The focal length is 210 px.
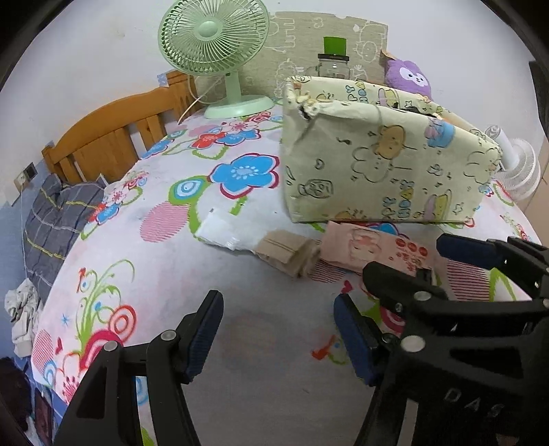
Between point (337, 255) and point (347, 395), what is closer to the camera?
point (347, 395)

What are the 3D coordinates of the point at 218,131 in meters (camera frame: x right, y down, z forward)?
(-0.106, -0.197, 0.338)

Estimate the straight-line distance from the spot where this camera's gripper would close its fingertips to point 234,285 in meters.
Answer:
0.029

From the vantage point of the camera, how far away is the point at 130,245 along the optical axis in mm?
168

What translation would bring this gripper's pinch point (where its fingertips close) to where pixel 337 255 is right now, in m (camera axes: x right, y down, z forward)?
(0.042, -0.024, 0.010)

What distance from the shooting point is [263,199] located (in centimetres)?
19.5

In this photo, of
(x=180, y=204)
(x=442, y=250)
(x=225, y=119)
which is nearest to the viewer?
(x=442, y=250)

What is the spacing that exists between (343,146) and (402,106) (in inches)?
7.56

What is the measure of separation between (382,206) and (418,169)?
4.1cm

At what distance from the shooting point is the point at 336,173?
0.412 feet

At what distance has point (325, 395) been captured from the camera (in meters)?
0.089

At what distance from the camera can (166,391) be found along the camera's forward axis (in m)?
0.043

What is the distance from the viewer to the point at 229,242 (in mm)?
153

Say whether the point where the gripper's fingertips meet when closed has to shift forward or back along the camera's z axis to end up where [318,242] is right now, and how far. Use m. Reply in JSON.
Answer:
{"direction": "forward", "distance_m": 0.028}

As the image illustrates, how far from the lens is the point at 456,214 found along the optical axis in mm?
148

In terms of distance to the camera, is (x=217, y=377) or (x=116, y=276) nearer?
(x=217, y=377)

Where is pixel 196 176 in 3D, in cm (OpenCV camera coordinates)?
(-9.6, -7.6, 23.4)

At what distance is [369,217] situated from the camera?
0.158m

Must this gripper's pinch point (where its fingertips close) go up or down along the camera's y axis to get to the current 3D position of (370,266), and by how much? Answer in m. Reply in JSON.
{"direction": "up", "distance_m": 0.020}

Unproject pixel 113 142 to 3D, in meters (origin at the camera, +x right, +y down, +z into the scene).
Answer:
(-0.611, -0.363, 0.553)

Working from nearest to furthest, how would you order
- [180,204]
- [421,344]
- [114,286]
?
[421,344] → [114,286] → [180,204]

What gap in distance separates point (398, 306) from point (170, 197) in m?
0.230

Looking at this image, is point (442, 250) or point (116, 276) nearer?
point (442, 250)

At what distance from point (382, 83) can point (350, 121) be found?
23.10 inches

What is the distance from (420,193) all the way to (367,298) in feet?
0.301

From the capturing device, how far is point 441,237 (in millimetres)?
115

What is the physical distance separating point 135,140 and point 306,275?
0.789m
